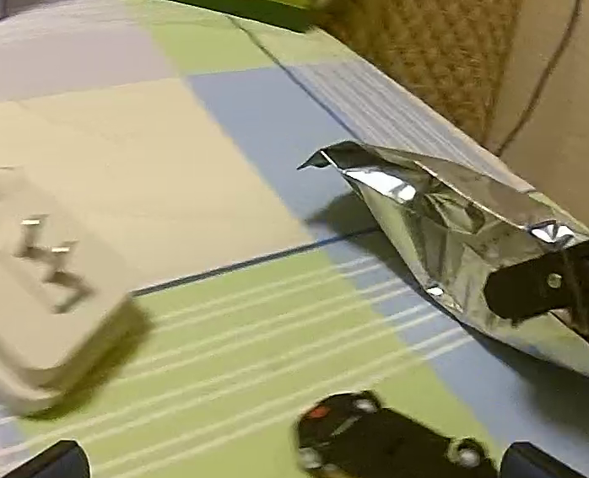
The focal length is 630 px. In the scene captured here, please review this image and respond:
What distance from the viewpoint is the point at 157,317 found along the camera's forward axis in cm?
23.2

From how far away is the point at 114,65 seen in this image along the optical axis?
0.39 m

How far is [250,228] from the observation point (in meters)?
0.28

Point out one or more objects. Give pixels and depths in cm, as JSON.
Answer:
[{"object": "white plug adapter", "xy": [29, 316], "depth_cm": 17.9}]

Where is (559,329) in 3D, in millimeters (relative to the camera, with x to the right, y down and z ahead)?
(87, 28, 192)

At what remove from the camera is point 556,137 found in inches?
34.03

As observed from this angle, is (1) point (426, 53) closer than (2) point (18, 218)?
No

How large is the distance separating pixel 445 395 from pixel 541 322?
48 mm

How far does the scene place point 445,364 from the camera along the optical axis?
0.24 meters

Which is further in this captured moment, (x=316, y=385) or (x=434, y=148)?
(x=434, y=148)

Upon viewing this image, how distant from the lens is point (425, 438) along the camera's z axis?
18.3 cm

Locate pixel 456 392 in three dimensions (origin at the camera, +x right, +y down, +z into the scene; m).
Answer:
(0.062, 0.058, 0.229)

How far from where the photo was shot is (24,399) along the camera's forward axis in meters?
0.18

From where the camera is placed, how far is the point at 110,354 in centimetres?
21.4

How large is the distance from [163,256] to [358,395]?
0.10 meters

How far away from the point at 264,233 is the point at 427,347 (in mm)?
89

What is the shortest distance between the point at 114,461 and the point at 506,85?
2.906 ft

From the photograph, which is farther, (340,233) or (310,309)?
(340,233)
